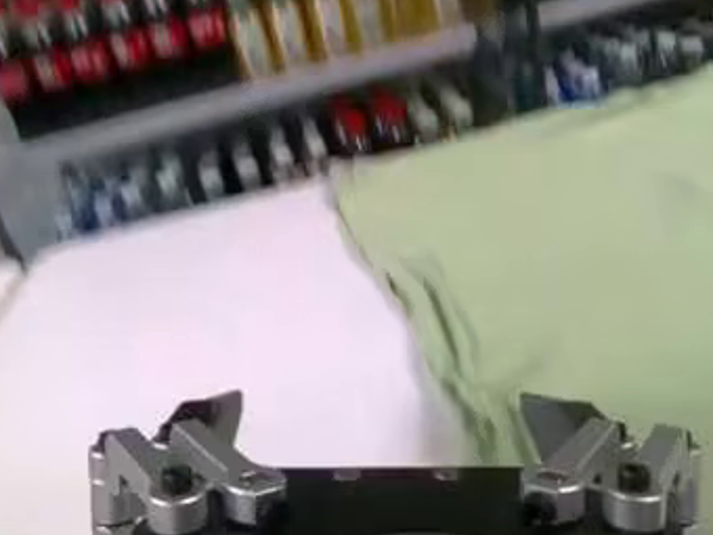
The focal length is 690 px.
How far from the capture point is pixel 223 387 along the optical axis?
339 millimetres

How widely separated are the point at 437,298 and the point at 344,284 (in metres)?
0.054

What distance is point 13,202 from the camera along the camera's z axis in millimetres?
1333

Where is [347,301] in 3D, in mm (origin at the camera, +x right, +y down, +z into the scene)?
(-5, 18, 378)

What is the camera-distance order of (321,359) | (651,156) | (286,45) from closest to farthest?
(321,359), (651,156), (286,45)

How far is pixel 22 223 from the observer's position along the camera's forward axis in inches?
52.88

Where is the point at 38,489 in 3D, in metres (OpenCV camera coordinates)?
(-0.140, 0.097, 0.303)

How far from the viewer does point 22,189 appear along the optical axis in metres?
1.328

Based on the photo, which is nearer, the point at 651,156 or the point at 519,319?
the point at 519,319

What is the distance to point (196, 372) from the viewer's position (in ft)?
1.148

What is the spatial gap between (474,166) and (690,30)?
1.101 m

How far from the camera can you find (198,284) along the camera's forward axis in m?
0.412

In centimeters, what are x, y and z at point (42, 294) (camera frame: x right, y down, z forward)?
(-19.6, 1.7, 42.7)

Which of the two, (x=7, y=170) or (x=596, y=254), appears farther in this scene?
(x=7, y=170)

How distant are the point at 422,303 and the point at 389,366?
4.8 centimetres

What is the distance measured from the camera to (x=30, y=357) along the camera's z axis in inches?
14.91

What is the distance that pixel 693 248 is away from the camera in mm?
373

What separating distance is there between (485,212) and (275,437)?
20.0cm

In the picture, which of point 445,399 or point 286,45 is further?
point 286,45

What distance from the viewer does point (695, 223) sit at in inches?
15.34

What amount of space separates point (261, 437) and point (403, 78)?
1099 mm

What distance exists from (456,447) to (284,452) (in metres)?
0.073

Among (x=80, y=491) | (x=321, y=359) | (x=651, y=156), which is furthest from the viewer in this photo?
(x=651, y=156)
